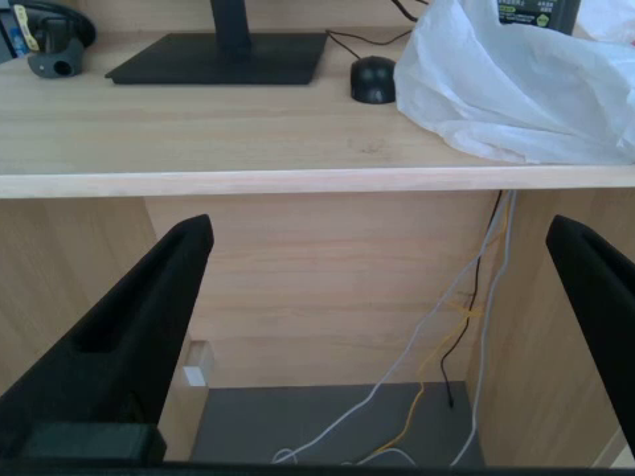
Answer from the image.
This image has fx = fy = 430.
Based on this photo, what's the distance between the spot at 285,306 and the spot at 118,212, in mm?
The distance is about 431 mm.
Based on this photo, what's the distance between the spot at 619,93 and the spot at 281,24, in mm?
The distance is about 561 mm.
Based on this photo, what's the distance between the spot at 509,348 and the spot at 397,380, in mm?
The distance is about 417 mm.
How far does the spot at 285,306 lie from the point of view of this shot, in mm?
I'd say 1051 mm.
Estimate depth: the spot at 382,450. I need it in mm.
Roughly 1074 mm.
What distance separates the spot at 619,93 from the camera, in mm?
I'd say 213 mm.
